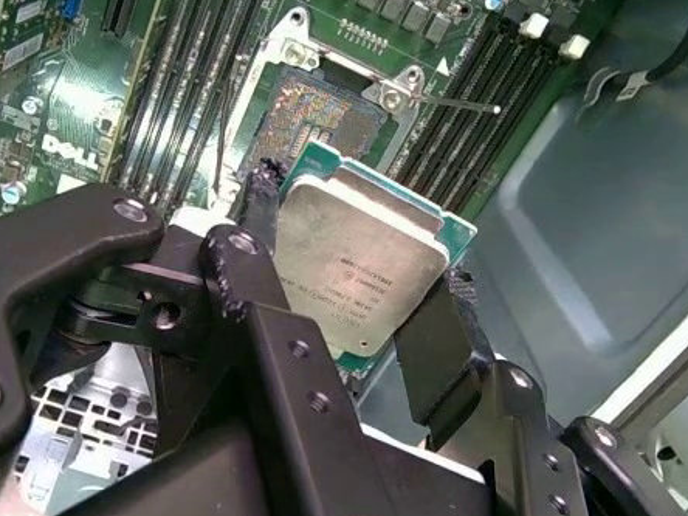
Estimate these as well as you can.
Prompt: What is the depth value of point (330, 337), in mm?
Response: 156 mm.

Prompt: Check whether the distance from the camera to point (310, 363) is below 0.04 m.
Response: No.

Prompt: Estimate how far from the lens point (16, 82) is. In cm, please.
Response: 22.9 cm.

